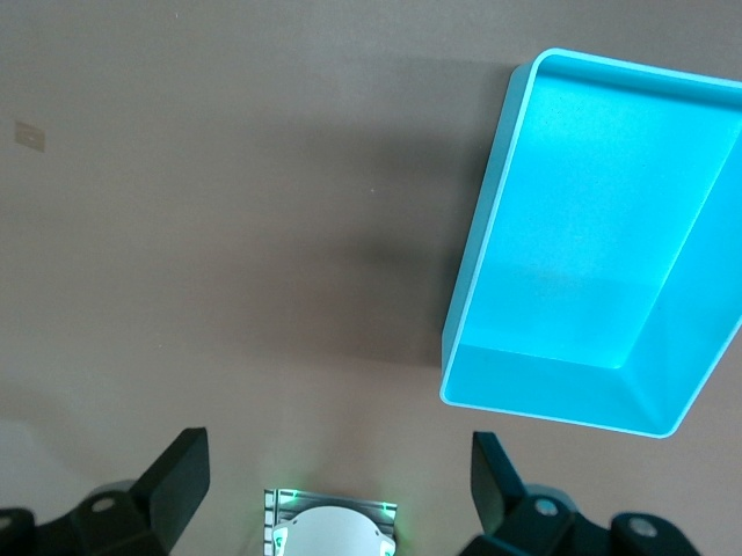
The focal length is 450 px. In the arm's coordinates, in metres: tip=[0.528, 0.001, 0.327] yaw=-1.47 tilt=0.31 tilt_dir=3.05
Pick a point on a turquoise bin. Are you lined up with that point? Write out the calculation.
Turquoise bin: at (596, 307)
Going straight down, the gripper lands at: (378, 209)
Offset right in the picture ≈ 0.244 m
Offset up in the picture ≈ -0.111 m
Picture right, in the arm's axes = (cos(yaw), sin(yaw)) = (cos(-1.47), sin(-1.47)) = (0.101, -0.995)
Picture up, in the arm's axes = (-sin(yaw), cos(yaw)) = (0.995, 0.101)
Move = offset right × picture right + offset up × picture up = 0.244 × (0.101, -0.995) + (-0.111) × (0.995, 0.101) = (-0.086, -0.254) m
Goal = tip + move = (0.528, 0.001) + (-0.086, -0.254) = (0.442, -0.253) m
Length of the move = √((-0.086)² + (-0.254)²) = 0.268 m
Lined up (within 0.02 m)? 0.268 ≥ 0.02, so no
